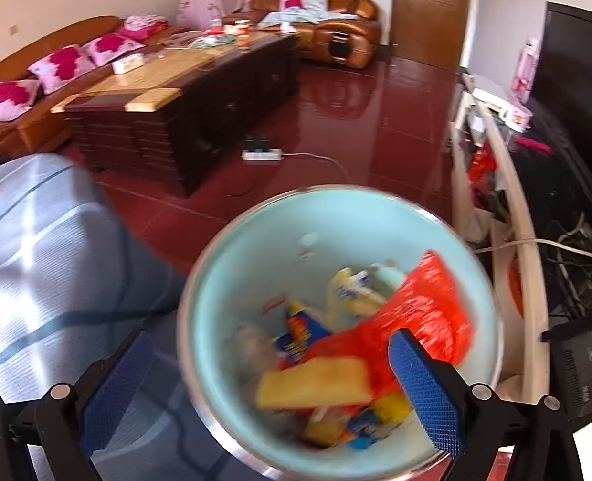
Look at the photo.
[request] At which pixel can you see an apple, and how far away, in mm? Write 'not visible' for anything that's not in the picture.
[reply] not visible
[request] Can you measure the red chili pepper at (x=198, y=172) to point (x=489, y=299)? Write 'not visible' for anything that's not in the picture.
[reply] not visible
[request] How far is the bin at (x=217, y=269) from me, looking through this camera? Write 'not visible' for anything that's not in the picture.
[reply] 203 millimetres
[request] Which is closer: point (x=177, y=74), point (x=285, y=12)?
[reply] point (x=177, y=74)
